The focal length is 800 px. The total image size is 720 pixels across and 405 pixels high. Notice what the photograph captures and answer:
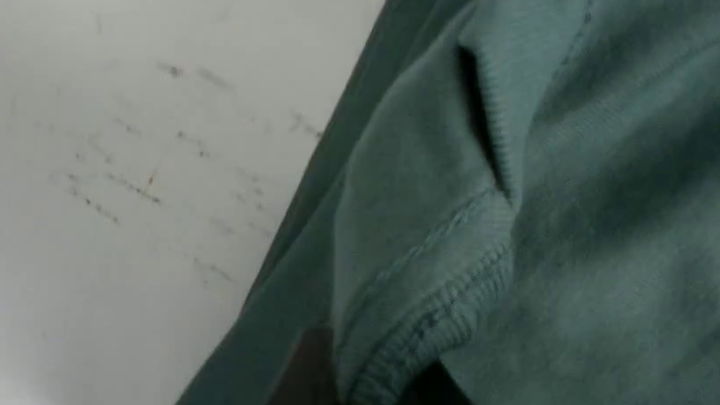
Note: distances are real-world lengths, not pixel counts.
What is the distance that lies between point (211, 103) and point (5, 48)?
0.077m

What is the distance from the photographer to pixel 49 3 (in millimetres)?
247

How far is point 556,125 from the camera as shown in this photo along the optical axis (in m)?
0.170

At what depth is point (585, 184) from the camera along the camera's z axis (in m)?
0.173

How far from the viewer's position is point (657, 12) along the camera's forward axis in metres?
0.173

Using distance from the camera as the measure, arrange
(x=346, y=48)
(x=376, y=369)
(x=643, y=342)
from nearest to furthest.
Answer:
(x=376, y=369) < (x=643, y=342) < (x=346, y=48)

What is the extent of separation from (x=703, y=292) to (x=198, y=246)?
123 millimetres

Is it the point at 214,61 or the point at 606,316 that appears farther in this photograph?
the point at 214,61

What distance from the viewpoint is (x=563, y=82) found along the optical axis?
17.0 cm

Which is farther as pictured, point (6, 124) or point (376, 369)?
point (6, 124)

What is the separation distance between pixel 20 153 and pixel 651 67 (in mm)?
178

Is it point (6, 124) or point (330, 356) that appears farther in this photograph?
point (6, 124)

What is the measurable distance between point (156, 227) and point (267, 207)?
0.034m

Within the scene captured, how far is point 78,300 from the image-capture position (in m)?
0.222

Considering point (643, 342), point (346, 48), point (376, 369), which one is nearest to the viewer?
point (376, 369)

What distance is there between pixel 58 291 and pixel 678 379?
0.161 m

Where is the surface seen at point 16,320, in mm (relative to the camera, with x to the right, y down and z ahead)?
(-98, 34, 227)

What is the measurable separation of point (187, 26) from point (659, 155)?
134 millimetres

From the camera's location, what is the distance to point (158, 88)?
229 mm

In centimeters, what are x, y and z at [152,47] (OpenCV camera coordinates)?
(-6.1, -4.6, 23.3)

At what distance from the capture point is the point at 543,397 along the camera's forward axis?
170mm

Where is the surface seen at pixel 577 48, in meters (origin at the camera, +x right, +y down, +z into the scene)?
(0.046, -0.033, 0.171)

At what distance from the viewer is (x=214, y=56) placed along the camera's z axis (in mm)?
226
